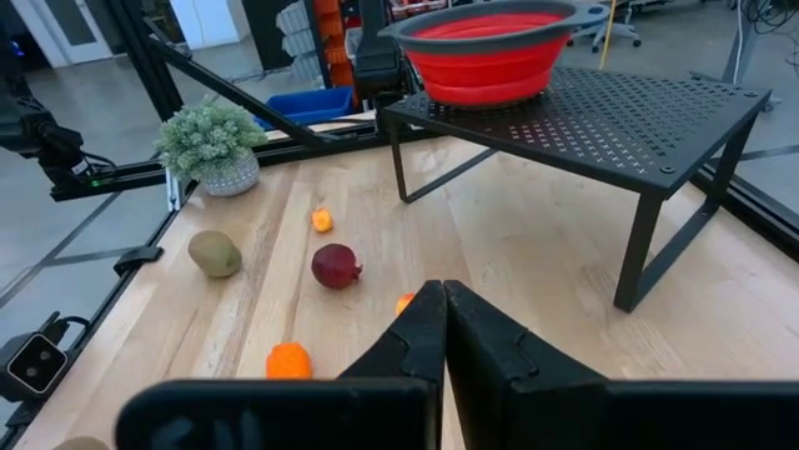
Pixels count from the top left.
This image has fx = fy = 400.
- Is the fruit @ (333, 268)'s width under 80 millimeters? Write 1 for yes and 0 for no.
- 1
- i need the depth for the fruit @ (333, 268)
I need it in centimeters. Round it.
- The fruit @ (333, 268) is at a depth of 42 centimeters.
